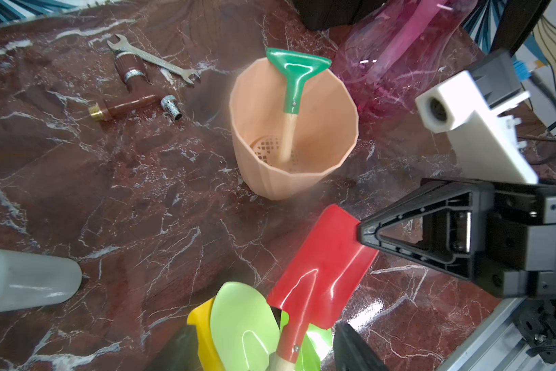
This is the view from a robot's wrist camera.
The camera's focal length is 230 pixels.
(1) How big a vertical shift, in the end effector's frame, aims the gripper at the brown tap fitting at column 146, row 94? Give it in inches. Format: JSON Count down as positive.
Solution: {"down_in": -2.8}
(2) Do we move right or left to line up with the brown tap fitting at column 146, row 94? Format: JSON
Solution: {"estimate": "left"}
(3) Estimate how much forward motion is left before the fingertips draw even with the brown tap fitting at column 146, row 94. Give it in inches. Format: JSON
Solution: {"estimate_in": 11.6}
